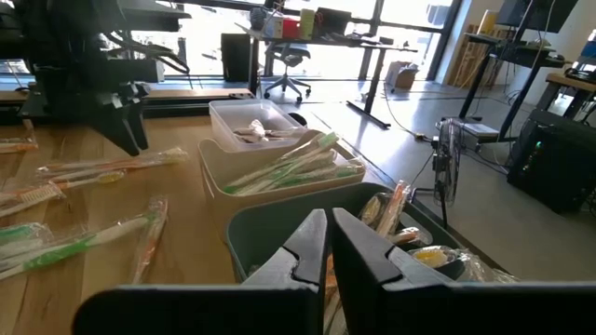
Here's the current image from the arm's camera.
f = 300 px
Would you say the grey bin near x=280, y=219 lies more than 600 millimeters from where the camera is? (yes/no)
No

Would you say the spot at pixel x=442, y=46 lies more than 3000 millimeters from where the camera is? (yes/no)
Yes

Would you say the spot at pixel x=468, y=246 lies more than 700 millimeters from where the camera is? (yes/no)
Yes

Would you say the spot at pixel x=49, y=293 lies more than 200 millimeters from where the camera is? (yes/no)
Yes

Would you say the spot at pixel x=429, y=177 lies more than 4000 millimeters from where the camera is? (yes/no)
No

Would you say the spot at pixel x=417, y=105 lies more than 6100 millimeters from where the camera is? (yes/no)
No

